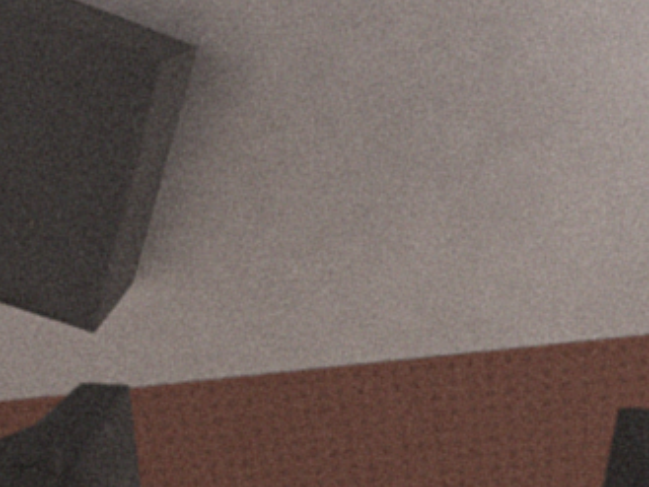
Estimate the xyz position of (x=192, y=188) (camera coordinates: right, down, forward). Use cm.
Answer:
(-4.7, -2.0, 25.0)

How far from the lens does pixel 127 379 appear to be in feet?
0.924

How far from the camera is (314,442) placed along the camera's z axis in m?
1.228

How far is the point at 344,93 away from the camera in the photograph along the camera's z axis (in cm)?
23.4

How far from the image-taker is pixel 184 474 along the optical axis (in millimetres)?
1272

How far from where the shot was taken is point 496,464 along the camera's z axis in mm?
1220

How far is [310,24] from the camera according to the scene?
0.227 m

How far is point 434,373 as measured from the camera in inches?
45.67

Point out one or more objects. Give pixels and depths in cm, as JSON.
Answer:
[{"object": "box", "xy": [50, 150], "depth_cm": 20.6}]

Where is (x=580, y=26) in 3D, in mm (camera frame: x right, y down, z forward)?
(83, -70, 221)

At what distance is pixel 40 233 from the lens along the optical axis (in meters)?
0.216
